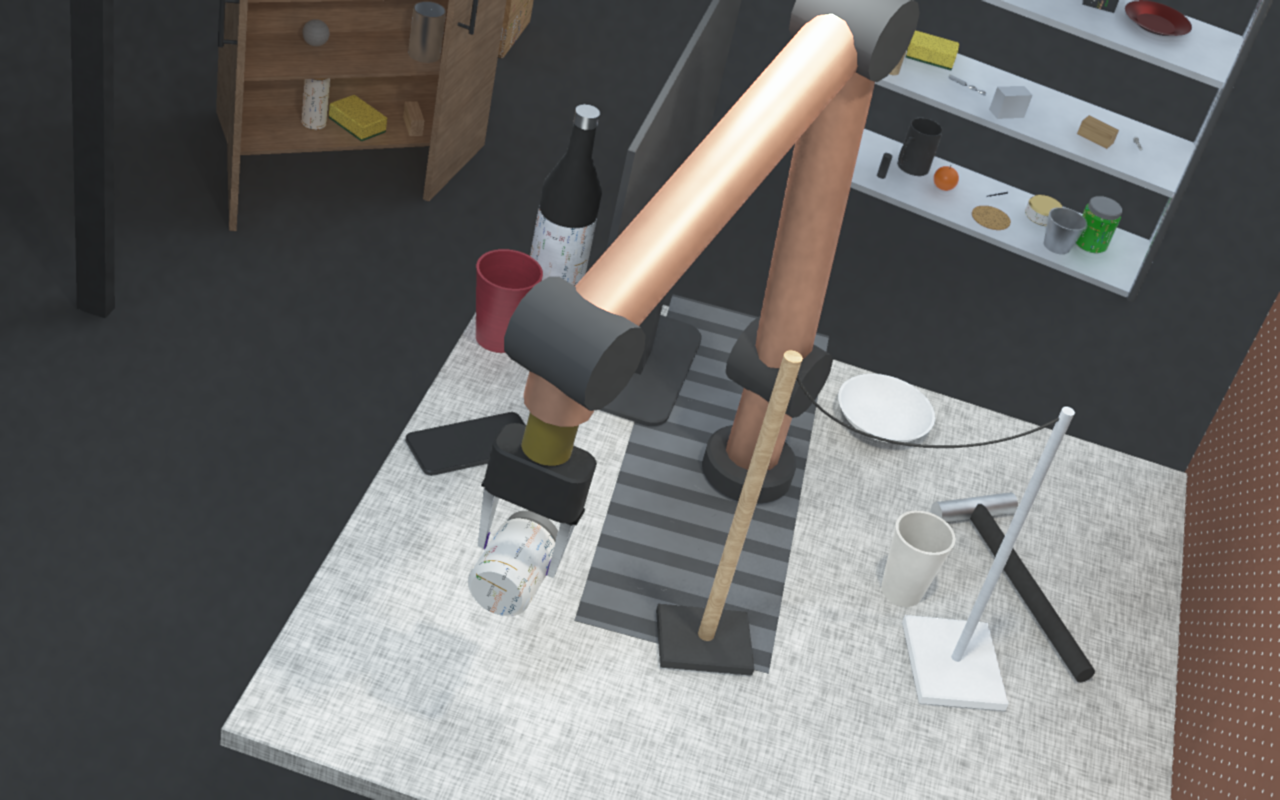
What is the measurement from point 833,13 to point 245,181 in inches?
89.47

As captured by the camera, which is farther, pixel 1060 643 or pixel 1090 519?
pixel 1090 519

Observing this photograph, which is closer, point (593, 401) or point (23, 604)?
point (593, 401)

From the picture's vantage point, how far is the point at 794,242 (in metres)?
1.911

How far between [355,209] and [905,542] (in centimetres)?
201.2

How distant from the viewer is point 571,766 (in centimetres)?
181.6

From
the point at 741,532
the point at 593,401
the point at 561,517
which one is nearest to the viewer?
the point at 593,401

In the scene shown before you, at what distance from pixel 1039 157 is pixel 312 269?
1.895 metres

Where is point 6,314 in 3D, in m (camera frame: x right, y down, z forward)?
(-1.167, -0.157, 3.282)

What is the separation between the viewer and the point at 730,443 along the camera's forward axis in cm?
216.1

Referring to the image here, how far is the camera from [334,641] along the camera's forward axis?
1.882m

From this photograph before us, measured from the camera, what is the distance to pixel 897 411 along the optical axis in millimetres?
2348

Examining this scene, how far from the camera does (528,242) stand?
3755 millimetres

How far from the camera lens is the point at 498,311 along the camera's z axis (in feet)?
7.345

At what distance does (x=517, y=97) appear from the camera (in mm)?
4183

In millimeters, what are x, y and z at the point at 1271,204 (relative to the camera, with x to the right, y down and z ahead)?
(1582, -490, 4465)

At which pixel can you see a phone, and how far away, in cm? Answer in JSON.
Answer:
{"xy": [457, 443], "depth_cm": 213.7}

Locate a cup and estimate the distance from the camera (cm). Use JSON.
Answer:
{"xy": [915, 556], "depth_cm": 201.6}

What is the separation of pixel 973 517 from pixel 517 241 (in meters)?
1.757
